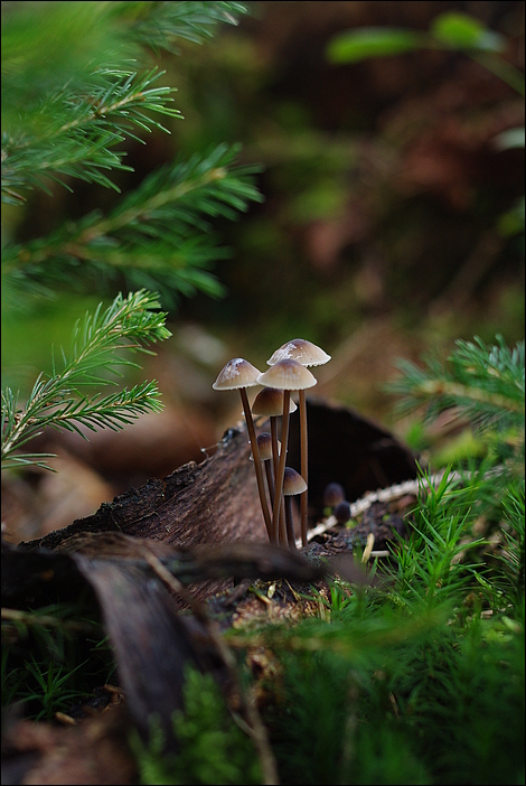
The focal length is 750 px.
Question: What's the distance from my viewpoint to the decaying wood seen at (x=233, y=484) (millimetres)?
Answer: It's 260 millimeters away.

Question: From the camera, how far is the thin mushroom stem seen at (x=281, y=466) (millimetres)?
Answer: Roughly 224 millimeters.

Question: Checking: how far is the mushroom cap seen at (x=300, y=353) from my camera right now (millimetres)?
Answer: Approximately 223 millimeters.

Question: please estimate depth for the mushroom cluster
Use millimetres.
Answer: I'd estimate 242 millimeters.

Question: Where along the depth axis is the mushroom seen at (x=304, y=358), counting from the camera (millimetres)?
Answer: I'd estimate 222 millimeters.

